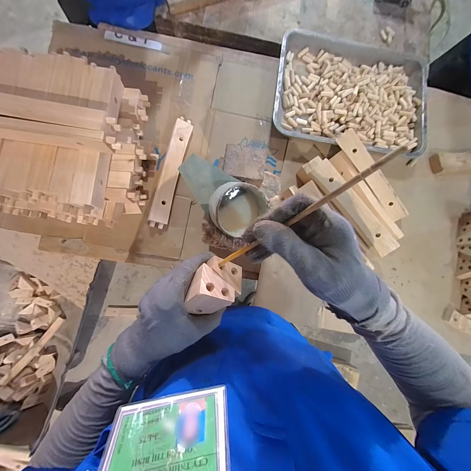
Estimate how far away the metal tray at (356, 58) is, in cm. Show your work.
Endpoints: (276, 81), (426, 105)
Actual size ≈ 40.0 cm
Size in the image = √((426 − 276)² + (105 − 81)²) = 152 px
Focal length ≈ 210 px
Distance = focal length × actual size / size in the image = 210 × 40.0 / 152 = 55.3 cm
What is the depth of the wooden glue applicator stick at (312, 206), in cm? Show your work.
Endpoints: (219, 267), (406, 147)
Actual size ≈ 18.7 cm
Size in the image = √((406 − 219)² + (267 − 147)²) = 222 px
Distance = focal length × actual size / size in the image = 210 × 18.7 / 222 = 17.7 cm
